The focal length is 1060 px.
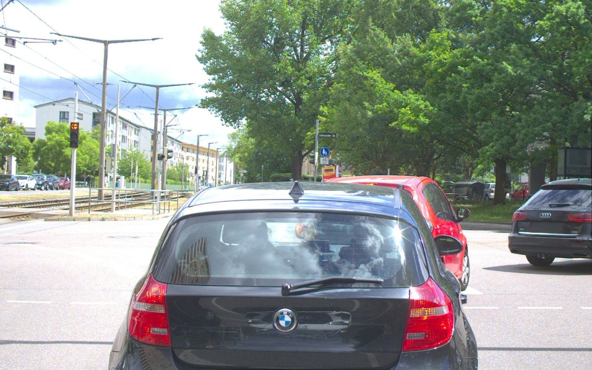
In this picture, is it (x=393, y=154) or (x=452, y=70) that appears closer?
(x=452, y=70)

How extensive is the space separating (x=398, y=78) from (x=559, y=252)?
35.4 metres

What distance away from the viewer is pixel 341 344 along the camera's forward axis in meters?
4.35

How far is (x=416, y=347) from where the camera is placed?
14.4 ft

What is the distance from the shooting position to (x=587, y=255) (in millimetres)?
15742

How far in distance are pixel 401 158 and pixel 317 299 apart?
4687 centimetres

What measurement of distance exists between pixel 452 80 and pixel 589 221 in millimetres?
30367

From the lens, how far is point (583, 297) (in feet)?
42.4

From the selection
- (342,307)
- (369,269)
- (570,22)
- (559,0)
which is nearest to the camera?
(342,307)

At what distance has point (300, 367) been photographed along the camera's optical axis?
429 centimetres

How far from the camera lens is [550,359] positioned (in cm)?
861

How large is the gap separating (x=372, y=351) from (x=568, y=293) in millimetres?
9597

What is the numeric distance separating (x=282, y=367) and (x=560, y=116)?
33.6 metres

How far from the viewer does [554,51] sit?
4302cm

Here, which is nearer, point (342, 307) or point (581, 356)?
point (342, 307)

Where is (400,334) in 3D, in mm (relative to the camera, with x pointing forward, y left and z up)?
(4385, -442, -631)

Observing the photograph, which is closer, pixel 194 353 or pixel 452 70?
pixel 194 353

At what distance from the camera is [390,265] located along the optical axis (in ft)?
15.8

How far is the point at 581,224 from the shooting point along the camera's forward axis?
1573 centimetres

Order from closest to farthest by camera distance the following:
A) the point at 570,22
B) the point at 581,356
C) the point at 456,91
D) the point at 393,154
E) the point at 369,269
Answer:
the point at 369,269 < the point at 581,356 < the point at 570,22 < the point at 456,91 < the point at 393,154

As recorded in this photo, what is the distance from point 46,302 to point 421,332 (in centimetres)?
805

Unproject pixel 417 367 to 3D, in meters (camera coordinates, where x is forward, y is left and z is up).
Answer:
(4.42, -0.52, -0.77)

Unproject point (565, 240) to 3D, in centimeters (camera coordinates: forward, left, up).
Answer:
(1598, -410, -88)
